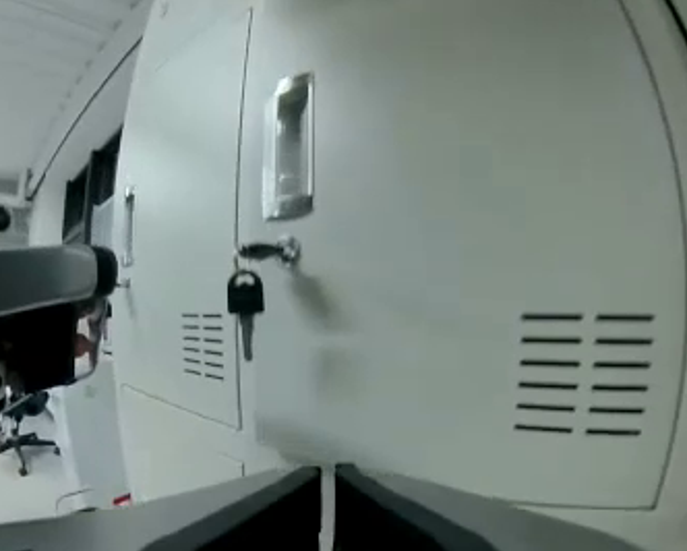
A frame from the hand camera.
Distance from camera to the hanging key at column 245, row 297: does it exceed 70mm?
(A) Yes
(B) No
(A)
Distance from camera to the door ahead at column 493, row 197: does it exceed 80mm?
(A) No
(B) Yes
(B)
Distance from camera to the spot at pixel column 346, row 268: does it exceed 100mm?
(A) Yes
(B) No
(A)
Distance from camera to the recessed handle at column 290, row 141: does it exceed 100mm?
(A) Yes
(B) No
(A)
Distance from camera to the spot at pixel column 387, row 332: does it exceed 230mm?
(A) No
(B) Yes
(A)
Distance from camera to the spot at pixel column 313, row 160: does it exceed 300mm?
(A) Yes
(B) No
(B)
